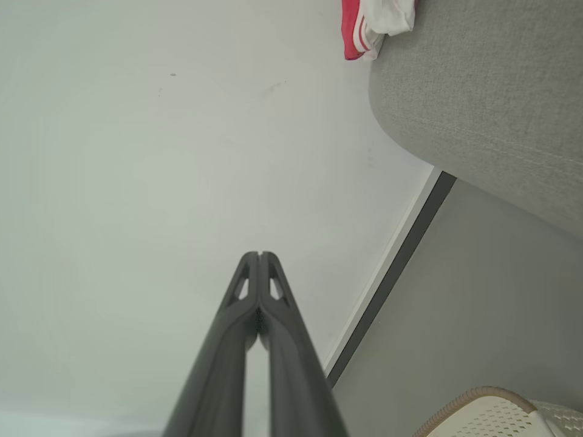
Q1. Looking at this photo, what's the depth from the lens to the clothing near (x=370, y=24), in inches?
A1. 11.6 inches

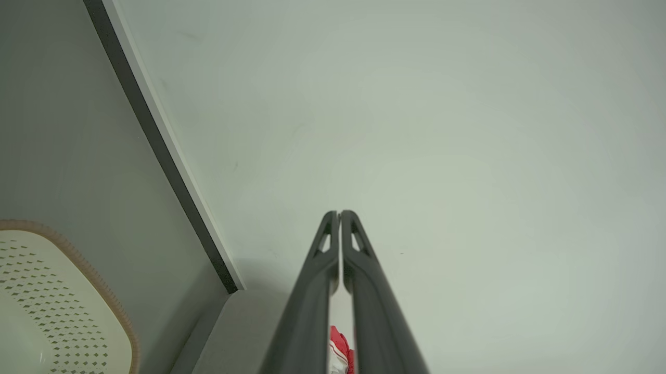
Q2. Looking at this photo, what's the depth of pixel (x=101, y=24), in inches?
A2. 19.0 inches

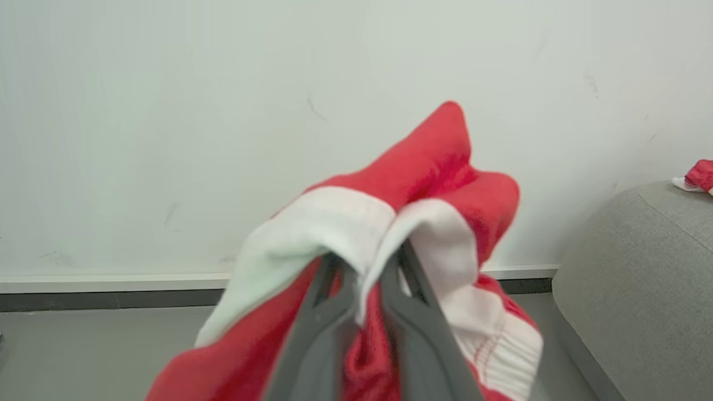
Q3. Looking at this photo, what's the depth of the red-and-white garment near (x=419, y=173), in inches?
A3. 4.1 inches

